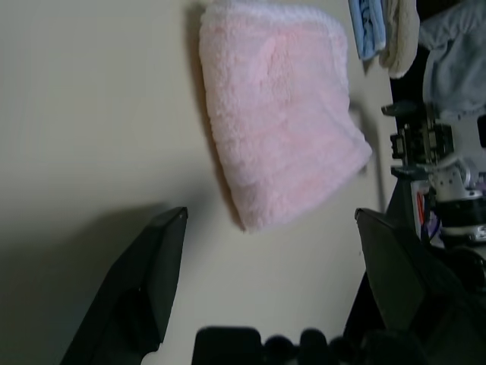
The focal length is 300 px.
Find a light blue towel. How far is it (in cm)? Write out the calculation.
Pixel: (367, 11)
Edges: (354, 30), (384, 25)
Apparent size = √((384 − 354)² + (30 − 25)²) = 30 px
Real size ≈ 4.3 cm
Distance = focal length × real size ÷ apparent size = 300 × 4.3 ÷ 30 = 43.0 cm
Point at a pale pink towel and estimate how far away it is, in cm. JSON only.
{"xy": [291, 144], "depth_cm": 18.4}
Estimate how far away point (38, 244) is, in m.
0.09
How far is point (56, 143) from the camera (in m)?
0.10
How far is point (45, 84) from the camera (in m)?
0.10
